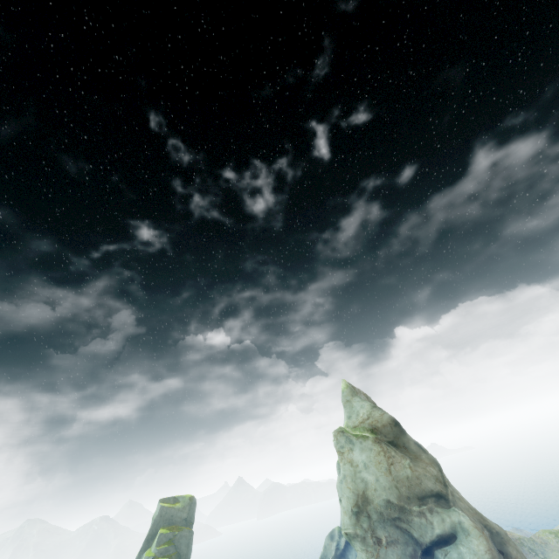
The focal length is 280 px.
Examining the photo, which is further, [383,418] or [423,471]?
[383,418]

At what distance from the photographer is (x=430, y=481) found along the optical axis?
31.5 metres

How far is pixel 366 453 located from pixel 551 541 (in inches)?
1608

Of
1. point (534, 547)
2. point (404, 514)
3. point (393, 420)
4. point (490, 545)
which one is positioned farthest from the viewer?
point (534, 547)

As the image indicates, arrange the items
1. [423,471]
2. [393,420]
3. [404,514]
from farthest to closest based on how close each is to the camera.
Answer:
[393,420] > [423,471] > [404,514]

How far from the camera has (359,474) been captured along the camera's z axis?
110ft

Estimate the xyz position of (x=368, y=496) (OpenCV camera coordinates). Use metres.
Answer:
(10.08, 24.67, 31.77)

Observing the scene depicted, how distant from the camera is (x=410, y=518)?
29.6 meters

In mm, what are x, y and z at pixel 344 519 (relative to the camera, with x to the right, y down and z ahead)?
(7417, 27329, 31859)

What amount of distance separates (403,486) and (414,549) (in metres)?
5.19

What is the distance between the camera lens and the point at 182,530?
155 ft

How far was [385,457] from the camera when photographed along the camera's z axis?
110ft

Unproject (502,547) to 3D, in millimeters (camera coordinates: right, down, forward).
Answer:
(21820, 26175, 27328)

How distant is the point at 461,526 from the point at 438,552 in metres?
3.51

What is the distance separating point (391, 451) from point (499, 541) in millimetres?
11476

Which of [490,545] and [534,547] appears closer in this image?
[490,545]

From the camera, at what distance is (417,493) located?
30.8 m

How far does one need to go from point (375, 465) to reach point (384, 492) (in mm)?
2570

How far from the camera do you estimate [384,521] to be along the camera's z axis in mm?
30219

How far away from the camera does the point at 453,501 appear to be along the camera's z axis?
1185 inches

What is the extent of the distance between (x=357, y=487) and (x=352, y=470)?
1875 mm

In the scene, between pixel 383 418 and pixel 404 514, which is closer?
pixel 404 514

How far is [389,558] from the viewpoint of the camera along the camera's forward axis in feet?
93.5
